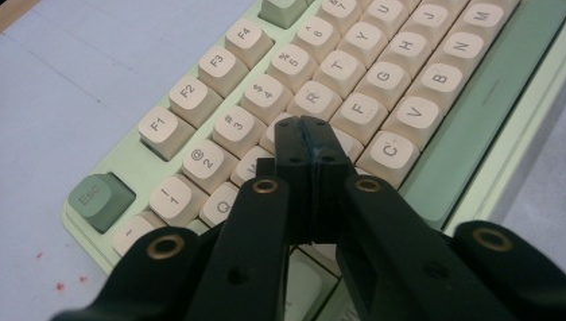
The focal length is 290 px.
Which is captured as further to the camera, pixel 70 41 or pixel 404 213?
pixel 70 41

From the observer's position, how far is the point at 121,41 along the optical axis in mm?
214

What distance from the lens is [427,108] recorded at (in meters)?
0.11

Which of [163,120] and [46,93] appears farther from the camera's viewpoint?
[46,93]

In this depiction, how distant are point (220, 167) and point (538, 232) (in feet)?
0.41

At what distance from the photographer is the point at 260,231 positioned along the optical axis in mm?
61

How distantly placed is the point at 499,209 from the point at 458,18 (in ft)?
0.28

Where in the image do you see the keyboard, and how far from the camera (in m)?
(375, 73), 0.120 m

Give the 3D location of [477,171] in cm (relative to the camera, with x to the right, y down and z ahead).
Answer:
(7.2, 0.4, 10.5)

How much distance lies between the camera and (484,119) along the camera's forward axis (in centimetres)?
10.4

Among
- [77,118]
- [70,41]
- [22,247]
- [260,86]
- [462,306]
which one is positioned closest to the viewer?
[462,306]

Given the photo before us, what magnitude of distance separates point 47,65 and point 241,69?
0.18m

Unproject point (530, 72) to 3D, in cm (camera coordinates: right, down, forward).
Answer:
(9.7, -3.5, 11.2)

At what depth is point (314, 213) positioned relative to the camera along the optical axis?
0.277 ft

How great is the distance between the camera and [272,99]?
121 mm

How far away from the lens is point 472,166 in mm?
100

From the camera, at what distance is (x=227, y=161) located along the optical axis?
115mm
